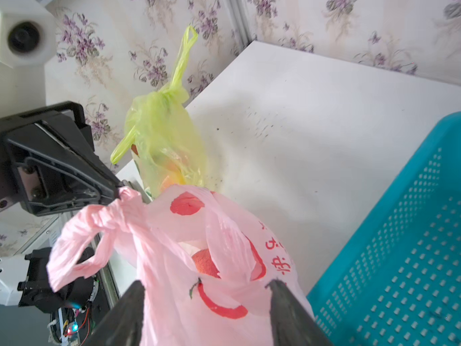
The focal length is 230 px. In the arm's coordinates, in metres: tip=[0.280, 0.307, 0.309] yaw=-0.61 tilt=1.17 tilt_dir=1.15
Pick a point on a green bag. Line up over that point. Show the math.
Green bag: at (162, 131)
Going straight down, the gripper lands at: (294, 337)
Error right in the image: about -0.153 m
Error up in the image: about 0.290 m
Image right, in the arm's axes = (cos(yaw), sin(yaw)) = (cos(-0.61), sin(-0.61)) = (0.820, -0.573)
Image up, in the arm's axes = (-sin(yaw), cos(yaw)) = (0.573, 0.820)
Move = error right * image right + error up * image up = -0.153 * (0.820, -0.573) + 0.290 * (0.573, 0.820) = (0.041, 0.325) m
Target = tip + move = (0.280, 0.307) + (0.041, 0.325) = (0.321, 0.632) m
Distance to move = sqrt(0.041^2 + 0.325^2) = 0.328 m
Lined up before moving (within 0.02 m)? 0.328 >= 0.02, so no
